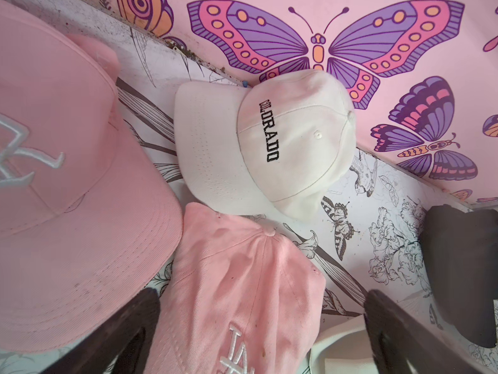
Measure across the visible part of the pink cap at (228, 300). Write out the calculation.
Physical span ≈ 15.7 cm
Edges: (167, 287), (319, 320)
Span in pixels = √((319 − 167)² + (320 − 287)²) = 156 px
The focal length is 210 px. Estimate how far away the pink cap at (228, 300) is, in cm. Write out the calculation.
Distance from the camera = focal length × physical span / span in pixels = 210 × 15.7 / 156 = 21.1 cm
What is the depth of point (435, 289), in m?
0.40
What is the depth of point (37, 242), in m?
0.14
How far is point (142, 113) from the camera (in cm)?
24.1
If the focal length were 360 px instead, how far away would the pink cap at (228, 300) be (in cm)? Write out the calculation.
Distance from the camera = focal length × physical span / span in pixels = 360 × 15.7 / 156 = 36.2 cm
